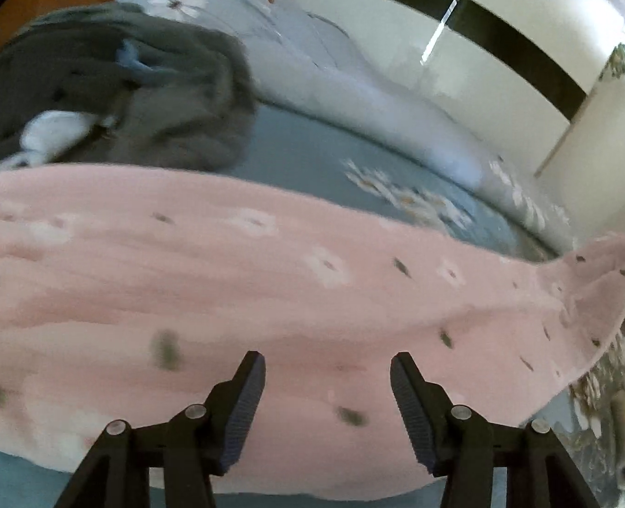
Measured from the camera, the closer of the pink cloth at [237, 290] and the blue sheet at [306, 156] is the pink cloth.
The distance from the camera to pixel [493, 136] is 1.36 m.
The image puts pixel [544, 404] at a depth of 0.16 m.
